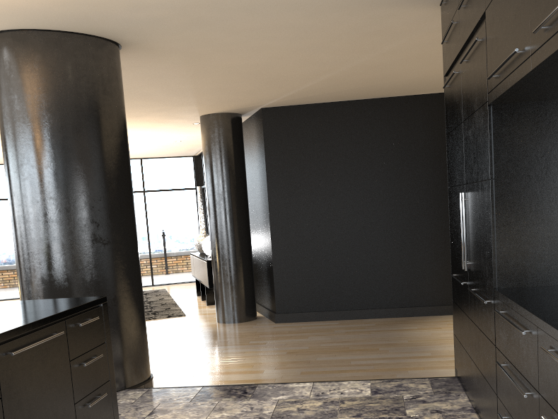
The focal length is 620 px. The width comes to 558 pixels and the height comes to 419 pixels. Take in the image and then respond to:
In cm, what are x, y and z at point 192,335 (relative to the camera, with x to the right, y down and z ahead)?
(-107, 154, 760)

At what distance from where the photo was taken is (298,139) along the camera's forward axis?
795cm

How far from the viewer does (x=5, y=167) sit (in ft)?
14.4

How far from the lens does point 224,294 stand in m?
8.24

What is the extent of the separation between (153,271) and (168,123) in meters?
5.44

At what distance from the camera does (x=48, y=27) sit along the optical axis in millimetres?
4294

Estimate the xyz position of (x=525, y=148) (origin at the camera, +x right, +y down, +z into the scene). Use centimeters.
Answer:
(109, -27, 277)

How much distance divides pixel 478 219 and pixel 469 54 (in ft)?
2.73

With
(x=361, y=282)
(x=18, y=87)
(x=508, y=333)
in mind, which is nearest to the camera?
(x=508, y=333)

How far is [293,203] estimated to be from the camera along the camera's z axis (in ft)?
26.1

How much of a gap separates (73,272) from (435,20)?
3138mm

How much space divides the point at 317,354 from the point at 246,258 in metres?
2.49

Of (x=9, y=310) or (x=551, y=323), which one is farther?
(x=9, y=310)

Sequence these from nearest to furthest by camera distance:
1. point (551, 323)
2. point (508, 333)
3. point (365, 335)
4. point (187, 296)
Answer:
point (551, 323), point (508, 333), point (365, 335), point (187, 296)

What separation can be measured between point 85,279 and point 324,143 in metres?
4.22

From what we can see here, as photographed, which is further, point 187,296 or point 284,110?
point 187,296

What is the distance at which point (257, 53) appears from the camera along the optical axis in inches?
209

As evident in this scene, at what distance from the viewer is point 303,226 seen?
7.95 meters

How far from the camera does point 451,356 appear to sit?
5.63 meters

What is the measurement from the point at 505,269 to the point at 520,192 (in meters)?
0.35

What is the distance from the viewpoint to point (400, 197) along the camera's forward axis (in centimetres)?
778

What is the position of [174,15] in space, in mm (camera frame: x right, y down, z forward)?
(-668, -1234, 4202)

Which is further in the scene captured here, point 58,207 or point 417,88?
point 417,88
